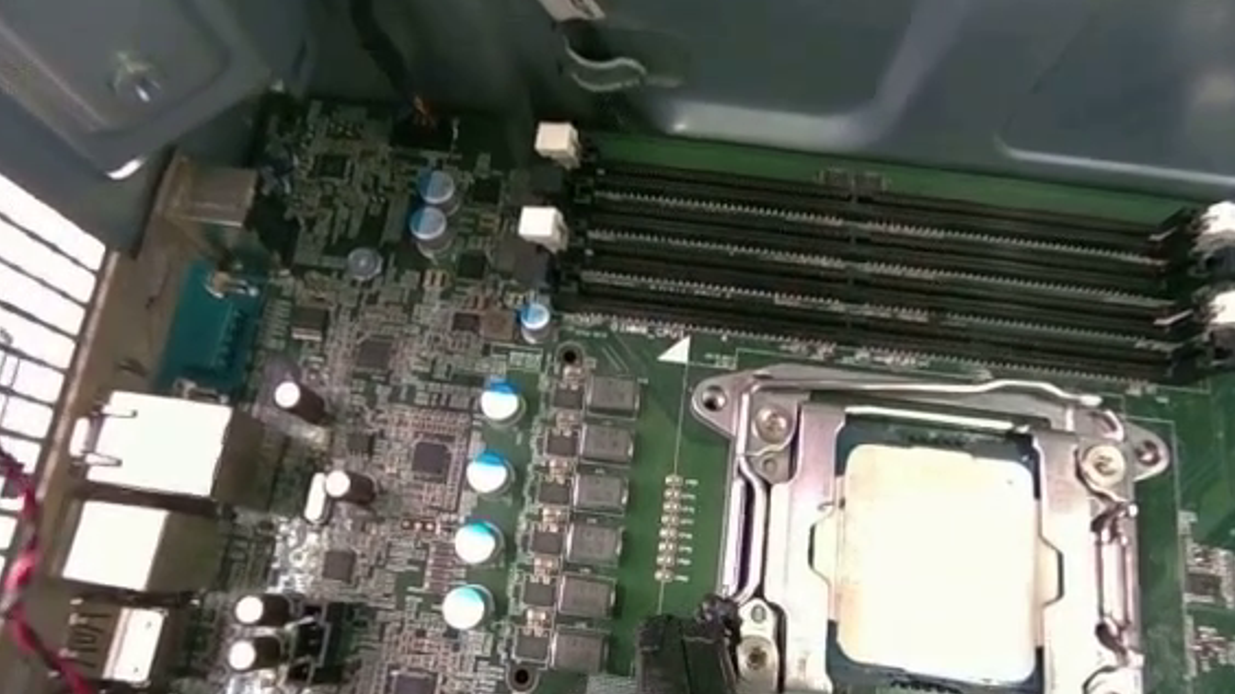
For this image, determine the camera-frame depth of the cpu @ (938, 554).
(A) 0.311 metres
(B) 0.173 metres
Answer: (B)
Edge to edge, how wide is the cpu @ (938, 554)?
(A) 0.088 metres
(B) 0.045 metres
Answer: (B)
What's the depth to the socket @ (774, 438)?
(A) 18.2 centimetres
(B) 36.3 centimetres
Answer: (A)
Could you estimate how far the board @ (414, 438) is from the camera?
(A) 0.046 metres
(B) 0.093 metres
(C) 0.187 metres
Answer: (C)
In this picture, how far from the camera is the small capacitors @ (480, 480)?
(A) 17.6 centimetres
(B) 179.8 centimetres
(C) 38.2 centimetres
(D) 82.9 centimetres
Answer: (A)
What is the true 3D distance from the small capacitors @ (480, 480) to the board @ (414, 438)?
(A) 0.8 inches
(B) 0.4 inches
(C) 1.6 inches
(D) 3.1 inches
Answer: (A)
